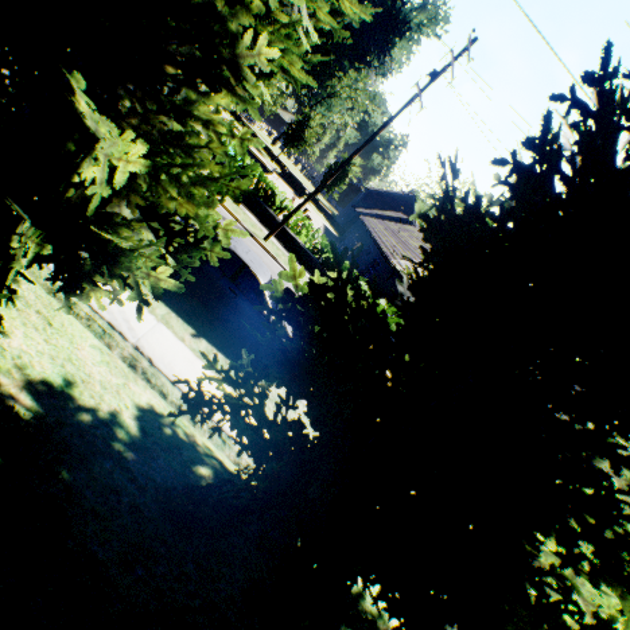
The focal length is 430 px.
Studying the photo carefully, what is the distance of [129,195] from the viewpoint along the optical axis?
13.0 feet

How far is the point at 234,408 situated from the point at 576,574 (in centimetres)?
381

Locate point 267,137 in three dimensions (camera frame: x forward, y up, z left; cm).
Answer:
(7473, 3201, 875)

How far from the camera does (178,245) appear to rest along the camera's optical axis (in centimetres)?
508

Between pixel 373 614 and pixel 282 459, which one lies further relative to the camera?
pixel 373 614

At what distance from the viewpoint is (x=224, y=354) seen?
9.38 metres

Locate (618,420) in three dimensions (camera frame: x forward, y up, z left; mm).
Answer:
(4114, -953, -2792)

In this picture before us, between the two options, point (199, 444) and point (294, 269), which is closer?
point (294, 269)

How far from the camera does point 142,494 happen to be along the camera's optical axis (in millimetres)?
4943

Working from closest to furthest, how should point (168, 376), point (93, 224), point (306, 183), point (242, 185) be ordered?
point (242, 185), point (93, 224), point (168, 376), point (306, 183)

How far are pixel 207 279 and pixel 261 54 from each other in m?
6.55

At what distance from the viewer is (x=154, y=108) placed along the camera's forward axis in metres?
4.64

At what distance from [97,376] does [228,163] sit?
3415 millimetres

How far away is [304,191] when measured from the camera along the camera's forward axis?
44566 mm

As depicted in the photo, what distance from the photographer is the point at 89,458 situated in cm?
475

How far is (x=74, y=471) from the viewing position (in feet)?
14.6

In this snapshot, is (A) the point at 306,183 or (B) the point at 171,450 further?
(A) the point at 306,183

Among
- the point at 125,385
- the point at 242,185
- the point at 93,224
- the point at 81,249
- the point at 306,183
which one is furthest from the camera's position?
the point at 306,183

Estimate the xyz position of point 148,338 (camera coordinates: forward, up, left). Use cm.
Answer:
(763, -38, 295)

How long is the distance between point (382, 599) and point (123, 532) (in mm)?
3206

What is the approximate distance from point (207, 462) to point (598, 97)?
20.8 ft

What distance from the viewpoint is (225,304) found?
963 centimetres

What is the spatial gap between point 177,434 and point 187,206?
366cm
